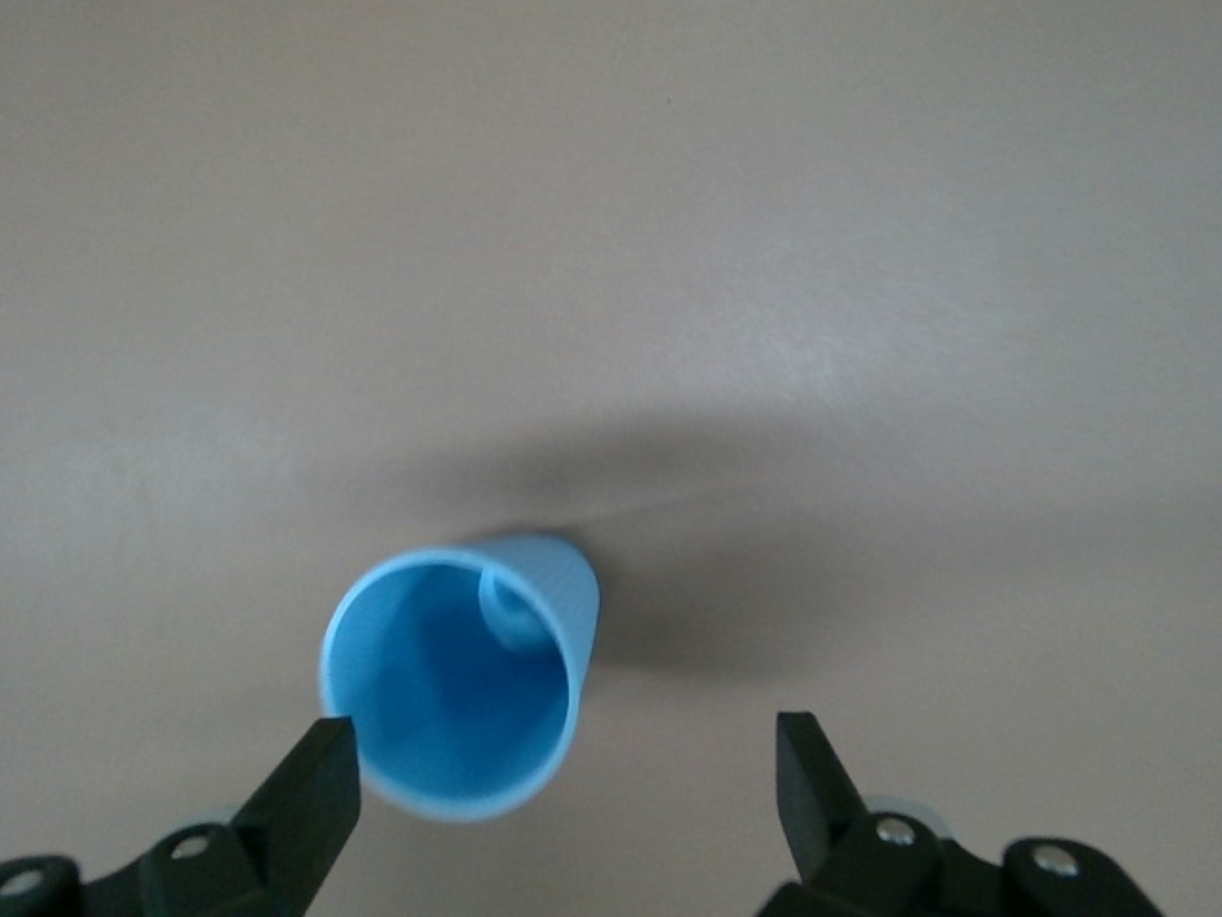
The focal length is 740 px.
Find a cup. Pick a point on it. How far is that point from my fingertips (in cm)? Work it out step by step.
Where the fingertips would meet: pixel (567, 730), depth ≈ 16.4 cm
Cup: pixel (459, 698), depth ≈ 28.4 cm
Ahead = object depth − fingertip depth = 28.4 − 16.4 = 12.0 cm
Right of the fingertips ≈ -5.0 cm
Down from the fingertips ≈ 3.2 cm
Total distance = √(ahead² + right² + down²) = √(12.0² + (-5.0)² + 3.2²) = 13.4 cm
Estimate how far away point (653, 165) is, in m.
0.306
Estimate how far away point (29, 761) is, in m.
0.380
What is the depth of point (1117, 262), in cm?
28.2
